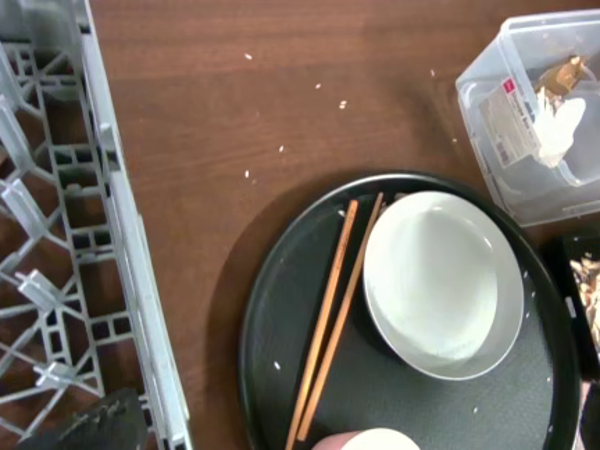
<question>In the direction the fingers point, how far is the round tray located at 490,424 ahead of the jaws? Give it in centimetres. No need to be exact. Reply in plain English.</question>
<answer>Only counting the approach direction, the round tray located at 490,424 is forward of the fingertip plane by 25cm.</answer>
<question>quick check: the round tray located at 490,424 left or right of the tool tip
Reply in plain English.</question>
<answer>With the gripper as reference, the round tray located at 490,424 sits to the right.</answer>
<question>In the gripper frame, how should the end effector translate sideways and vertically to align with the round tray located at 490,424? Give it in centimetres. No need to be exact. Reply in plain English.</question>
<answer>In gripper coordinates, pointing the fingers straight at the round tray located at 490,424 calls for a shift of 12cm right and 27cm down.</answer>
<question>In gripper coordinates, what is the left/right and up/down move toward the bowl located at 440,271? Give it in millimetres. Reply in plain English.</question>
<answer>The sideways and vertical offset from the gripper's axis to the bowl located at 440,271 is 76mm right and 151mm down.</answer>
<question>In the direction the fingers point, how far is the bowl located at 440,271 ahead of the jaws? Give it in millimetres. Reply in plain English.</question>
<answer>The approach-axis offset between the TCP and the bowl located at 440,271 is 337mm.</answer>
